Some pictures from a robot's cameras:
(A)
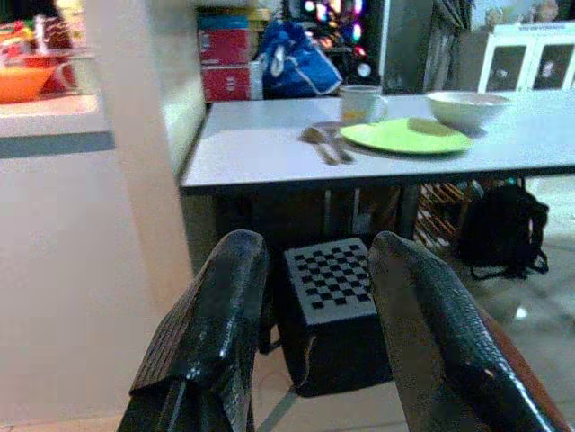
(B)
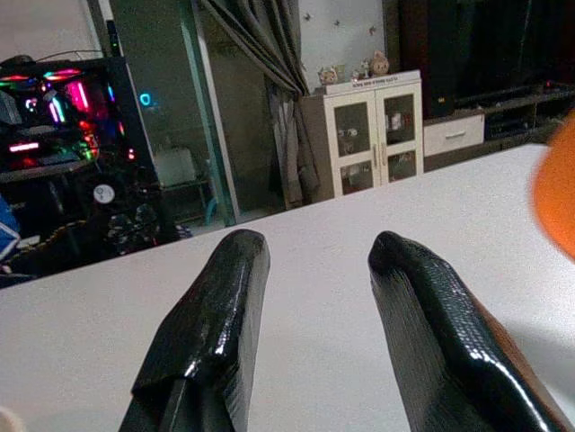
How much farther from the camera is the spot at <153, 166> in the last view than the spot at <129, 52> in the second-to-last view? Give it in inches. 22.4
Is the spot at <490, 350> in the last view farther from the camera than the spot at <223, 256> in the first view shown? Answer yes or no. no
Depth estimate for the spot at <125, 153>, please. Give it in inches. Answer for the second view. 43.5
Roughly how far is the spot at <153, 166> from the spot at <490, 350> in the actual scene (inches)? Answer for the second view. 46.6
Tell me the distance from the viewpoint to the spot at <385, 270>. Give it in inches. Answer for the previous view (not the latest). 3.7
